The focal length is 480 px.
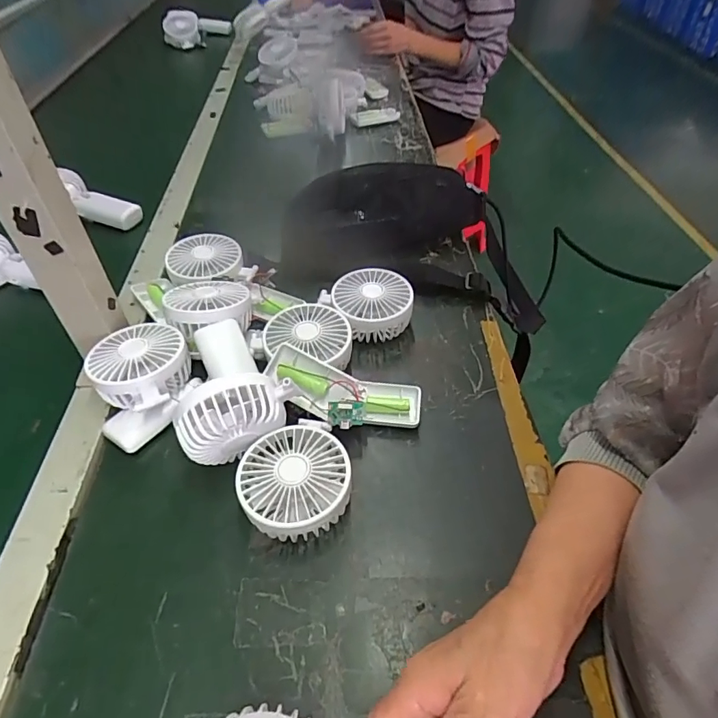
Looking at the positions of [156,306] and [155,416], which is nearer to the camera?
[155,416]

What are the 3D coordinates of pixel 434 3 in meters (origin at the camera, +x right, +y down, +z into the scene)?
(0.185, -0.873, 1.172)

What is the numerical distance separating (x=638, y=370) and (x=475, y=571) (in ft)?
0.612

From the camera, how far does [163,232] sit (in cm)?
65.5

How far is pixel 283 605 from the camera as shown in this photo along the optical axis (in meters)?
0.344

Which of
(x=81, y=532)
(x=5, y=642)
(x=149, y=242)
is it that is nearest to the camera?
(x=5, y=642)

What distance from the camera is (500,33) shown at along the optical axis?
116.1 cm

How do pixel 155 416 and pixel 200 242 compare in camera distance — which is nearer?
pixel 155 416

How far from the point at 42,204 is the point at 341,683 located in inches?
16.09

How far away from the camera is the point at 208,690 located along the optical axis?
1.018ft

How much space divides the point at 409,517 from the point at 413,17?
1362 millimetres

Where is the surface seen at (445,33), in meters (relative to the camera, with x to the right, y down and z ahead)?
(0.218, -0.822, 1.205)

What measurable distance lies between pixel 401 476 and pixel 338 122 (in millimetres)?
702

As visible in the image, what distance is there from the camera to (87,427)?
0.441 m

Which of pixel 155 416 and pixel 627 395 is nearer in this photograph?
pixel 627 395

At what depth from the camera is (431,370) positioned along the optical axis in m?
0.490

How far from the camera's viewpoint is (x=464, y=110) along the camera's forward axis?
1.376 metres

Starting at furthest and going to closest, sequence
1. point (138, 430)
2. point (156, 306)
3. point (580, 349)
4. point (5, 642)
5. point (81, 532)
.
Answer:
point (580, 349), point (156, 306), point (138, 430), point (81, 532), point (5, 642)

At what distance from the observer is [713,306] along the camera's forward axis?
0.824 feet

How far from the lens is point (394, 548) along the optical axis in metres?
0.370

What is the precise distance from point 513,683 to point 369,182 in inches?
22.26

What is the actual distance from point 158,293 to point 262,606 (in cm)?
36.6

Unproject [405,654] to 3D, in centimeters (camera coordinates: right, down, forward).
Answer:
(3.1, 19.8, 32.1)
